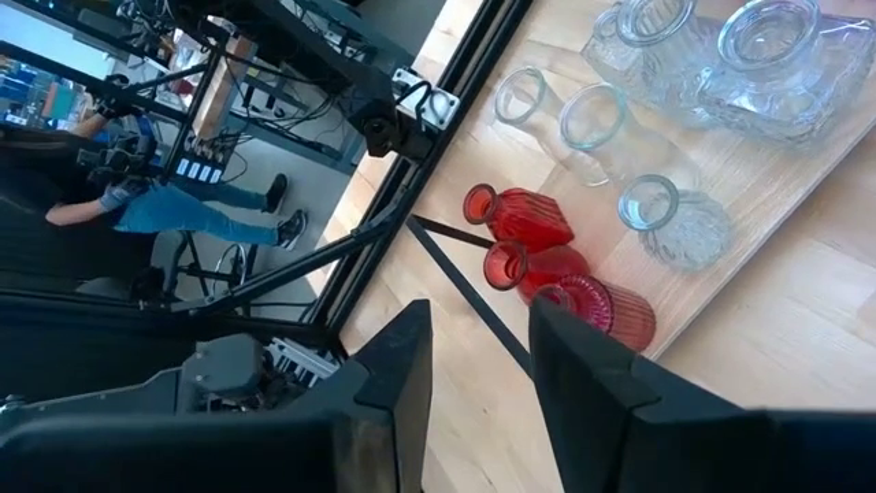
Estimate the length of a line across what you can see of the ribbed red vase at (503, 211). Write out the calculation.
Actual size ≈ 11.2 cm
Edge pixels: (466, 199), (572, 235)
Size in the image = sqrt((572 - 466)^2 + (235 - 199)^2) = 112 px
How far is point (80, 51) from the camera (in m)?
2.852
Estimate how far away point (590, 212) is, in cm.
43.2
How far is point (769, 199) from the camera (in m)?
0.332
